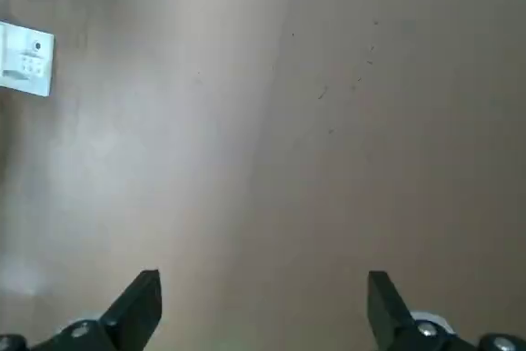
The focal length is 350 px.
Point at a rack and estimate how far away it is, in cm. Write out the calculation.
Pixel: (22, 59)
Endpoints: (21, 91), (24, 27)
Span in pixels = sqrt((24 - 21)**2 + (91 - 27)**2) = 64 px
True span ~ 9.9 cm
Distance from the camera = focal length * true span / span in pixels = 350 * 9.9 / 64 = 54.1 cm
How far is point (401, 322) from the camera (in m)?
0.10
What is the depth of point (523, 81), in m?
0.51
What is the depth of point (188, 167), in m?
0.58
